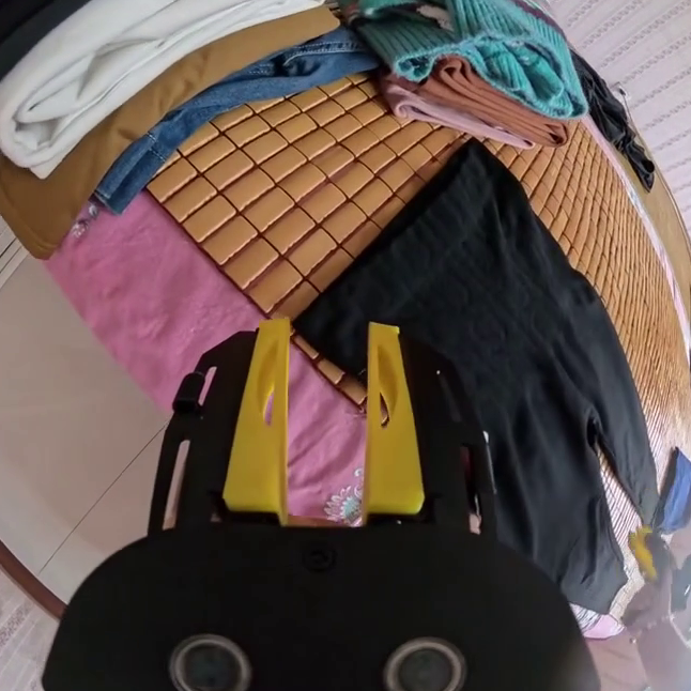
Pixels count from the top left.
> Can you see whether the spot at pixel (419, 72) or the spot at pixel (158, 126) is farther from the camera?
The spot at pixel (419, 72)
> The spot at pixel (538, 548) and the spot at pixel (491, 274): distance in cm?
40.3 centimeters
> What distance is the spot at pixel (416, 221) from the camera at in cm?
30.1 centimeters
